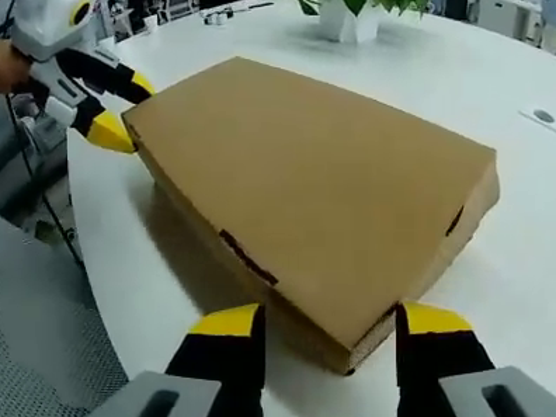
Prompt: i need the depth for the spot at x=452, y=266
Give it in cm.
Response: 20.0 cm

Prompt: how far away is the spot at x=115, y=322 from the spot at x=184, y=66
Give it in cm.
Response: 59.2 cm

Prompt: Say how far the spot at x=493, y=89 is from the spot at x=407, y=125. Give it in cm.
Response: 38.0 cm

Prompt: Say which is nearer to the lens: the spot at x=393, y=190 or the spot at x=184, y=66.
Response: The spot at x=393, y=190

